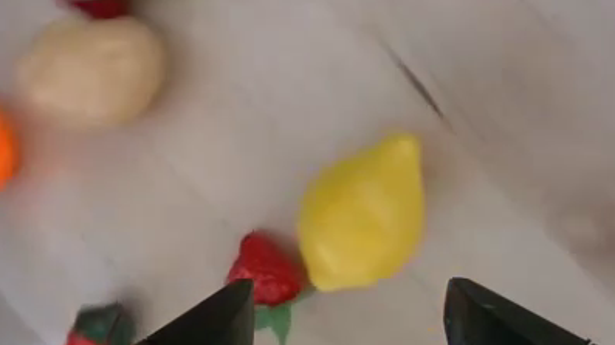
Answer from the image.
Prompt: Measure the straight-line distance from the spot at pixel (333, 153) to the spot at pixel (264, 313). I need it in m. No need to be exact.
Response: 0.07 meters

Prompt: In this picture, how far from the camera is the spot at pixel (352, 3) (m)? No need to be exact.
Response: 0.19 meters

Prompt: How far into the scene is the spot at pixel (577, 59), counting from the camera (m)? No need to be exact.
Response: 0.17 meters

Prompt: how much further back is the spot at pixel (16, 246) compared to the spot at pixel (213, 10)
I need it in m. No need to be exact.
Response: 0.06 meters

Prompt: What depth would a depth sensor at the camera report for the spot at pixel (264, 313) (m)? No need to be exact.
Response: 0.19 meters

